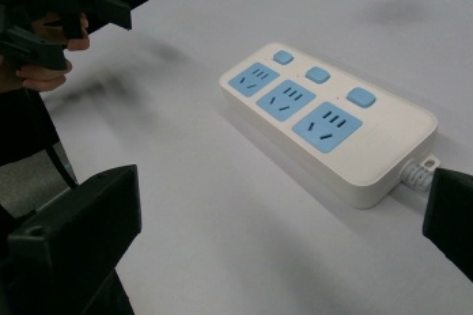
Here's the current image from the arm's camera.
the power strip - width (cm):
7.3
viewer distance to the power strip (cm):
19.5
